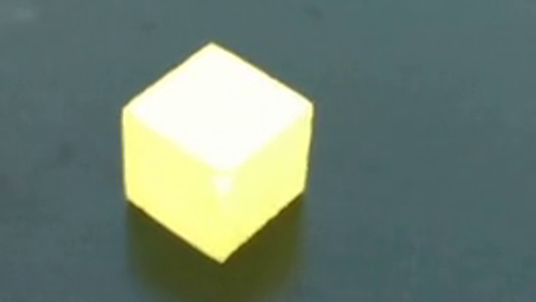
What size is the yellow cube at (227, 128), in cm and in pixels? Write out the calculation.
Real size ≈ 4.9 cm
Endpoints: (163, 225), (264, 73)
Size in pixels = sqrt((264 - 163)^2 + (225 - 73)^2) = 182 px
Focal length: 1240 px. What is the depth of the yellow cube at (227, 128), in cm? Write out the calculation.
Distance from the camera = focal length * real size / size in pixels = 1240 * 4.9 / 182 = 33.4 cm
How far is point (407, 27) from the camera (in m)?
0.41
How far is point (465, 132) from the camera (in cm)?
37.6
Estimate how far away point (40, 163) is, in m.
0.35
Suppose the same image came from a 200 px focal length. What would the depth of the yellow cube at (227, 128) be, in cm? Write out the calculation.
Distance from the camera = focal length * real size / size in pixels = 200 * 4.9 / 182 = 5.4 cm
